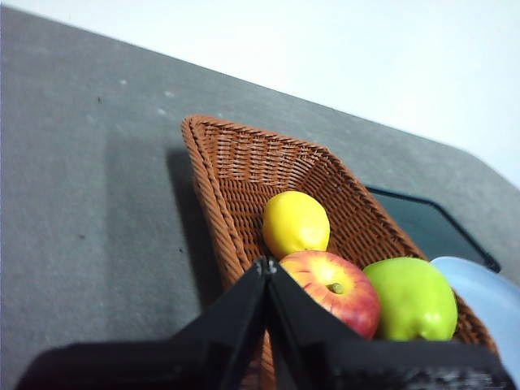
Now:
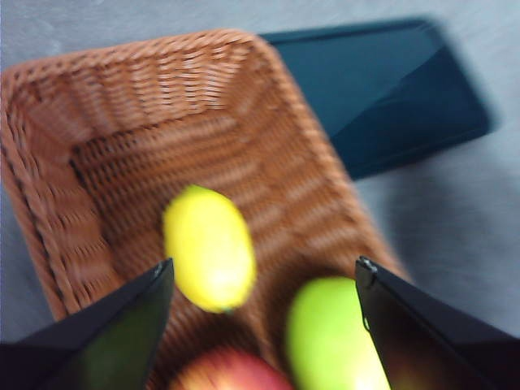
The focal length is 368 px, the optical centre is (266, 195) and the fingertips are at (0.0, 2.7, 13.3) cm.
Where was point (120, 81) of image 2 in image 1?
[246, 145]
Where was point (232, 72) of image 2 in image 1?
[308, 167]
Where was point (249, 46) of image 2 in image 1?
[322, 152]
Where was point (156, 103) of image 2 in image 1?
[259, 169]
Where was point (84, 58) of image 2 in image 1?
[232, 124]
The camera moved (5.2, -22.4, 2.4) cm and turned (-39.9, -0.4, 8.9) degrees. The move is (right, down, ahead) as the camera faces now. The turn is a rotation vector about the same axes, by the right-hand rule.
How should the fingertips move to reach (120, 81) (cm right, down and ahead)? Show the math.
Same point in image 1: (246, 145)
Lens distortion: small
Without the rotation = (246, 145) rotated by (39.9, 0.4, -8.9) degrees = (202, -200)
Disparity in y = -200 - 81 = -281 px
Pixels from centre = -200 - 195 = -395 px
Depth = (focal length · move down - pixels from centre · move ahead) / disparity = (368 · (-22.4) - (-395) · 2.4) / (-281) = (-8243.2 - (-948)) / (-281) = -7295.2 / (-281) = 26.0 cm
Right of the camera = (x - centre x) · depth / focal length = (120 - 266) · 26.0 / 368 = -10.3 cm
Down from the camera = (y - centre y) · depth / focal length = (81 - 195) · 26.0 / 368 = -8.1 cm
Offset = (right, down, depth) - fingertips = (-10.3, -8.1, 26.0) - (0.0, 2.7, 13.3) = (-10.3, -10.8, 12.7) cm
Is that point where the fingertips would close? no
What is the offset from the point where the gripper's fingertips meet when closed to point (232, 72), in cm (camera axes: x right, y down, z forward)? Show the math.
Same point in image 1: (308, 167)
Lens distortion: small
Without the rotation = (308, 167) rotated by (39.9, 0.4, -8.9) degrees = (295, -173)
Disparity in y = -173 - 72 = -245 px
Pixels from centre = -173 - 195 = -368 px
Depth = (focal length · move down - pixels from centre · move ahead) / disparity = (368 · (-22.4) - (-368) · 2.4) / (-245) = (-8243.2 - (-883.2)) / (-245) = -7360 / (-245) = 30.0 cm
Right of the camera = (x - centre x) · depth / focal length = (232 - 266) · 30.0 / 368 = -2.8 cm
Down from the camera = (y - centre y) · depth / focal length = (72 - 195) · 30.0 / 368 = -10.0 cm
Offset = (right, down, depth) - fingertips = (-2.8, -10.0, 30.0) - (0.0, 2.7, 13.3) = (-2.8, -12.7, 16.7) cm
Is that point where the fingertips would close? no
